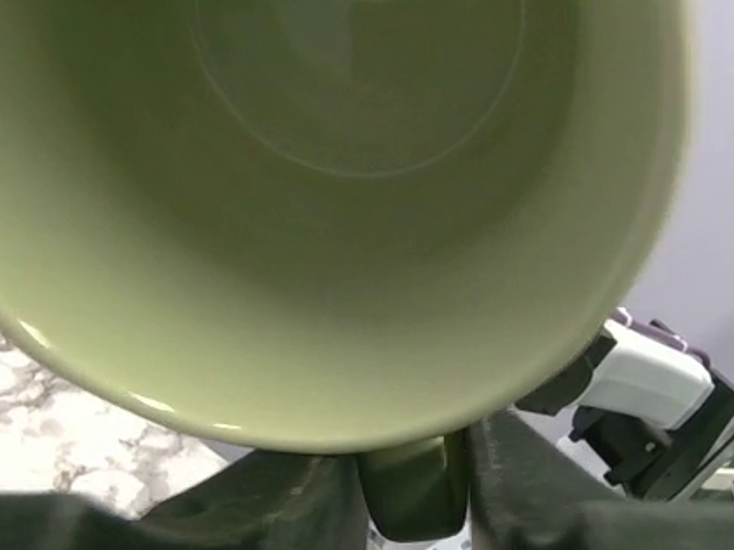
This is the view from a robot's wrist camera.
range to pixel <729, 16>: 27 inches
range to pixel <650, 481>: 20 inches
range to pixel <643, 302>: 30 inches
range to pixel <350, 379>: 4 inches
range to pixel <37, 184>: 4 inches
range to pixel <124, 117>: 5 inches
